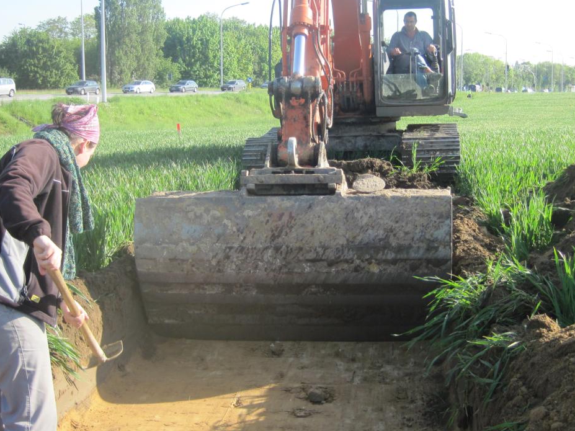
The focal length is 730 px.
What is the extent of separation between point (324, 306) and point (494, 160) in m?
5.14

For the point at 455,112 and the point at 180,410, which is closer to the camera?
the point at 180,410

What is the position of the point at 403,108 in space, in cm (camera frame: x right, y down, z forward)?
(145, -134, 911)

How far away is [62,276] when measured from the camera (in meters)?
3.21

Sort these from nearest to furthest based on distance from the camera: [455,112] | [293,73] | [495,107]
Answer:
1. [293,73]
2. [455,112]
3. [495,107]

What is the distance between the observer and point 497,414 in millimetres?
3261

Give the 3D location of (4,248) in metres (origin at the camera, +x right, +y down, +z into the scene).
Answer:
(-1.17, 0.14, 3.02)

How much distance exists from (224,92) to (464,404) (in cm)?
4962

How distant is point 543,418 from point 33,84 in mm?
68879

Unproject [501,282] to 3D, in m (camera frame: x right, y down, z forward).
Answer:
(1.28, 0.40, 4.36)

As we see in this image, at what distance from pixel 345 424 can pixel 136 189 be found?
14.2ft

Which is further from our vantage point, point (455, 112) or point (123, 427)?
point (455, 112)

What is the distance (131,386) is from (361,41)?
607 cm

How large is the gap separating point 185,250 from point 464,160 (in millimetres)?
5451

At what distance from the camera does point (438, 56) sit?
920 centimetres

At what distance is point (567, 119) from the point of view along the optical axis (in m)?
31.9

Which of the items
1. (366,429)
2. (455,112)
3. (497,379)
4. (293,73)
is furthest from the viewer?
(455,112)

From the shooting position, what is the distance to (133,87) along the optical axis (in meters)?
52.8

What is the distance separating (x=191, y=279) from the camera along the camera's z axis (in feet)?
17.0

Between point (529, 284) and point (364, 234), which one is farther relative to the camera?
point (364, 234)

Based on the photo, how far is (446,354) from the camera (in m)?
4.70

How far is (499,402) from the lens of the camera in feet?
10.9

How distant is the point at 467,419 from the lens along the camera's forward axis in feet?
12.6
